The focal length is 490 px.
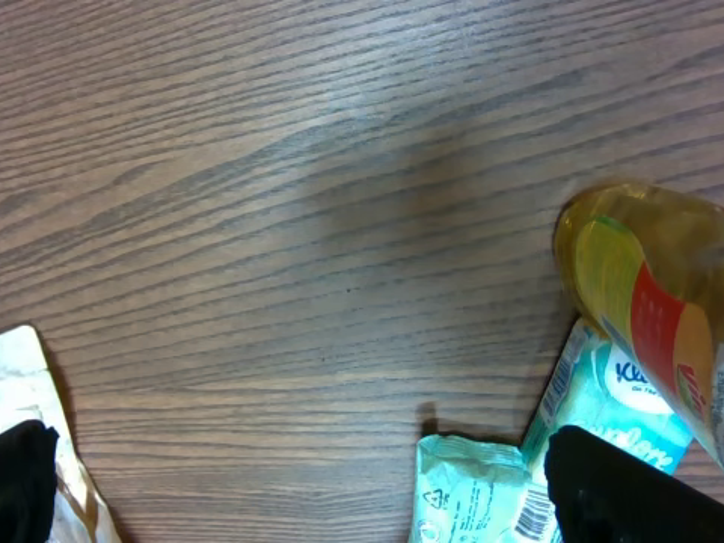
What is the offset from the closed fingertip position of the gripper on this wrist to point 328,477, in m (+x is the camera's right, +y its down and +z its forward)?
(-0.009, 0.078, 0.173)

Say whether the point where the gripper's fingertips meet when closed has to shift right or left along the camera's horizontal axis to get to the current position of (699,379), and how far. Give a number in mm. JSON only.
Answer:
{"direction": "right", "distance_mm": 81}

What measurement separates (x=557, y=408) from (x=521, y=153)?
0.357 feet

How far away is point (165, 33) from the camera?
0.20m

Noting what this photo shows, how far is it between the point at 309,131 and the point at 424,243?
70 mm

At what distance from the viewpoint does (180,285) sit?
241 millimetres

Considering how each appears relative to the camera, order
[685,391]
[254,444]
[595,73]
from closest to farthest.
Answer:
[685,391], [595,73], [254,444]

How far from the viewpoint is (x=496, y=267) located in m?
0.22

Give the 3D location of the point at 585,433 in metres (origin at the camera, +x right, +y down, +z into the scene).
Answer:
(0.039, 0.028, 0.089)

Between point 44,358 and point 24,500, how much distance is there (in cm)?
22.2

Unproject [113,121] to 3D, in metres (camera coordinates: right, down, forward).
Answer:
(-0.116, -0.070, 0.217)

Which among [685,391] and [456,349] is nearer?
[685,391]

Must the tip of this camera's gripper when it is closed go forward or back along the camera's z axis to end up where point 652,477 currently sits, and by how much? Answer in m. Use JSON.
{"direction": "back", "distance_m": 0.019}

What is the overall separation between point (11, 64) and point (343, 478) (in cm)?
26.7

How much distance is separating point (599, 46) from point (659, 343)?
0.398 ft

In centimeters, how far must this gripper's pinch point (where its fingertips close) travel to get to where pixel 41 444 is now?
5.1

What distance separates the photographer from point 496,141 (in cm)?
20.5

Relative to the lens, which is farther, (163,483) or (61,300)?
(163,483)

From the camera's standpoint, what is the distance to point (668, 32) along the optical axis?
0.19 metres

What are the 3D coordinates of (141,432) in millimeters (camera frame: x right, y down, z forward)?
(-129, 94, 273)

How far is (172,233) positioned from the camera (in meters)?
0.23

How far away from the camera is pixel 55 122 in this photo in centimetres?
22.0

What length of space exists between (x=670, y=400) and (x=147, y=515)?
0.29 meters

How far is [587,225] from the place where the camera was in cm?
18.6

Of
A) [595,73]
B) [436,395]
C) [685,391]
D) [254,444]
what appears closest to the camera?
[685,391]

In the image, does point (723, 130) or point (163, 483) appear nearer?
point (723, 130)

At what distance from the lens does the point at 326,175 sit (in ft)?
0.71
